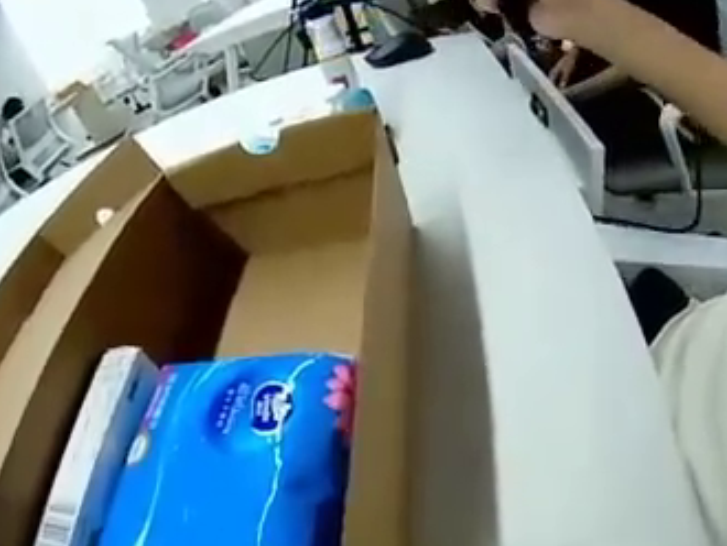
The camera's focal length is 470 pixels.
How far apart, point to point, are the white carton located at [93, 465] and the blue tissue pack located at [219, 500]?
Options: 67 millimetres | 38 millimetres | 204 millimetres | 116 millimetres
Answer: 67 millimetres
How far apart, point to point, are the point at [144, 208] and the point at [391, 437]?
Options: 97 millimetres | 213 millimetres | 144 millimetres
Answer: 213 millimetres
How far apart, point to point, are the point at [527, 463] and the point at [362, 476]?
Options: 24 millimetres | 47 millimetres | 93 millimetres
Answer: 93 millimetres
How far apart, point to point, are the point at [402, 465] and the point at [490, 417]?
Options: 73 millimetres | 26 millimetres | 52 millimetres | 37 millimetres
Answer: 52 millimetres
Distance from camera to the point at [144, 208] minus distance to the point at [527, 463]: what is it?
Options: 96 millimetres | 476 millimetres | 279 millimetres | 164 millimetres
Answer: 96 millimetres
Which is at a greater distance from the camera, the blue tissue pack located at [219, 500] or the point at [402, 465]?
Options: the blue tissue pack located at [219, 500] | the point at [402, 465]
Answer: the point at [402, 465]
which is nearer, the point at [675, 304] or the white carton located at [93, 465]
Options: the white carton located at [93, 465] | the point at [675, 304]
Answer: the white carton located at [93, 465]
